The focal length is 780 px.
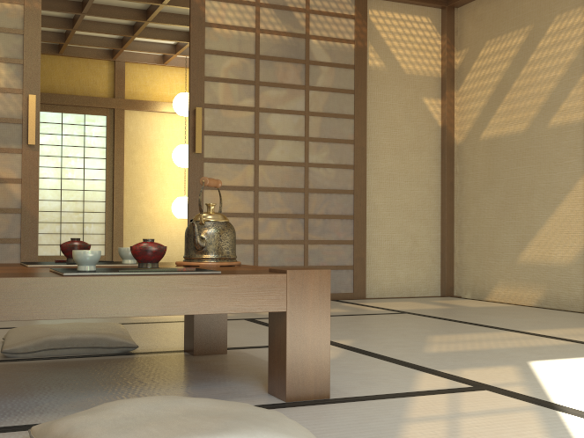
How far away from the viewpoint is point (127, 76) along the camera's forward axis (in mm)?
11004

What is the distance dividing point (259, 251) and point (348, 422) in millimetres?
3499

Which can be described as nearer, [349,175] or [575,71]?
[575,71]

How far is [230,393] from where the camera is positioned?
2.17 metres

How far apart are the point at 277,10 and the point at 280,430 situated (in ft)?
14.2

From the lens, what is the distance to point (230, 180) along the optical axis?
5.24m

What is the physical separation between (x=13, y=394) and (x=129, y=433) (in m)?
0.88

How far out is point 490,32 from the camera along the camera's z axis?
566 centimetres

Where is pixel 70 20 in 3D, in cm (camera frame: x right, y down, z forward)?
(-263, -236, 930)

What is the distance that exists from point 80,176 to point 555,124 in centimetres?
733

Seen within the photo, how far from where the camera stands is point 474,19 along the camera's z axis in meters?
5.84

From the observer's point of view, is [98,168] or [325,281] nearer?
[325,281]

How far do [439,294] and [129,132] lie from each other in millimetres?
6328

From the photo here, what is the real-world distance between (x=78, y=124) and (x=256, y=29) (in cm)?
603

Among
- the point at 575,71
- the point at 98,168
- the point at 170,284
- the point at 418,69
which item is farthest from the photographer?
the point at 98,168

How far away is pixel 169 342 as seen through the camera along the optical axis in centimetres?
322

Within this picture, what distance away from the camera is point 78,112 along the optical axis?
10.7 meters

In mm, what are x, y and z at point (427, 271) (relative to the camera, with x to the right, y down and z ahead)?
(1035, 400, 5956)

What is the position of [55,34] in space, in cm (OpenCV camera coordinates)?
(-299, -234, 992)

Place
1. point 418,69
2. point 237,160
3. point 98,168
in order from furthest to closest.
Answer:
point 98,168 > point 418,69 > point 237,160

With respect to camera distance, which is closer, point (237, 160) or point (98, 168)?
point (237, 160)

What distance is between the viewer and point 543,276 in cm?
510

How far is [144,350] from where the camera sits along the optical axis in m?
2.99
